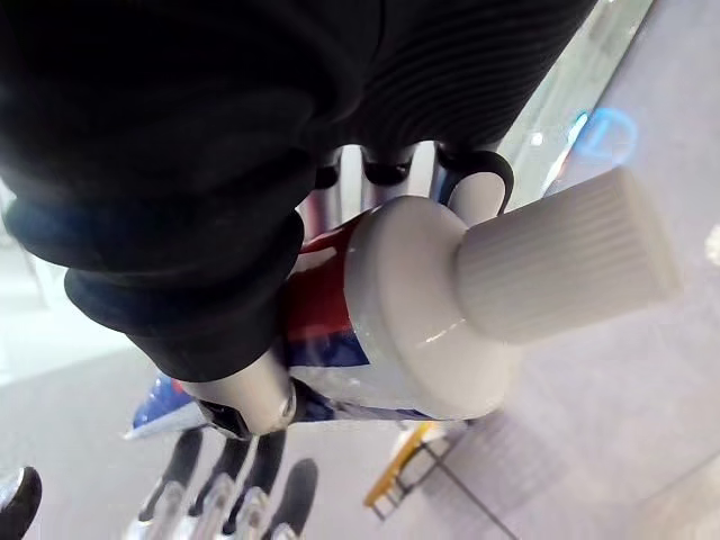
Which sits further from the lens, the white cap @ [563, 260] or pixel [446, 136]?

pixel [446, 136]

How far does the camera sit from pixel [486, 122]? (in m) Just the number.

0.079

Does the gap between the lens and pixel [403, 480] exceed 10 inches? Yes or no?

Yes

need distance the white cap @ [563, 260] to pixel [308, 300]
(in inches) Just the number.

2.1

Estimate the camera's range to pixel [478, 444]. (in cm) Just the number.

58.6

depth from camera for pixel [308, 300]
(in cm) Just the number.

8.4

